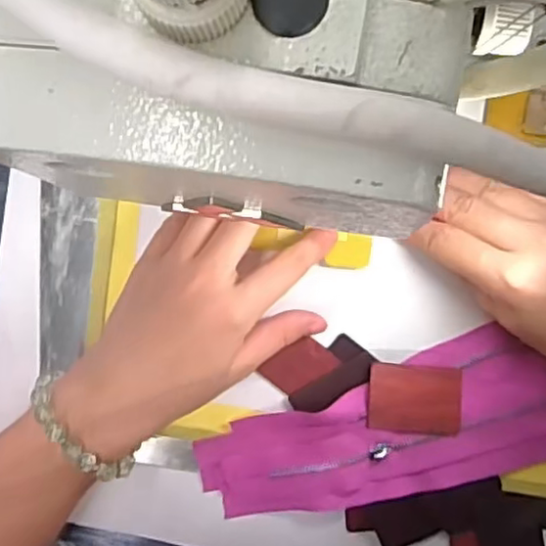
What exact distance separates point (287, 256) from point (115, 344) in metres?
0.095

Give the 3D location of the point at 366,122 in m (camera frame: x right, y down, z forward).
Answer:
(0.015, -0.024, 0.105)

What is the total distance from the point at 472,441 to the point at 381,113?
1.015 ft

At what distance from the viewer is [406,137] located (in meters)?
0.108

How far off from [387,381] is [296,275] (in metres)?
0.084

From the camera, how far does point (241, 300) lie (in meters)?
0.320

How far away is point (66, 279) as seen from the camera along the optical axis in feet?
1.251

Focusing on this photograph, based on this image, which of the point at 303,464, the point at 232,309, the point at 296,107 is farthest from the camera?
the point at 303,464

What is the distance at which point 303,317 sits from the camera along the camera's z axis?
35.2cm

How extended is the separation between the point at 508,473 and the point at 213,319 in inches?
7.66

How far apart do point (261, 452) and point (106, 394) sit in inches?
4.03

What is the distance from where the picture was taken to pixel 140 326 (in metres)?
0.325

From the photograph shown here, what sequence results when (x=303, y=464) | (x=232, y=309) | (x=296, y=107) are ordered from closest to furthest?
(x=296, y=107)
(x=232, y=309)
(x=303, y=464)

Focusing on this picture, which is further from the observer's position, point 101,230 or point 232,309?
point 101,230

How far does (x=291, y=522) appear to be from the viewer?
1.289ft

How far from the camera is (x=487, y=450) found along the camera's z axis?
1.237 ft

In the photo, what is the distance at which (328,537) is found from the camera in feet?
1.281

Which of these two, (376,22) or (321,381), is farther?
(321,381)

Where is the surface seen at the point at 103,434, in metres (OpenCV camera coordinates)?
(-0.084, 0.080, 0.328)

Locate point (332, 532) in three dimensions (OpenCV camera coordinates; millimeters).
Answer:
(34, 149, 391)

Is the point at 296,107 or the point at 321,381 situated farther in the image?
the point at 321,381

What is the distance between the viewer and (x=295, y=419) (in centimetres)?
37.2

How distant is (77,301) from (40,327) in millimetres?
27
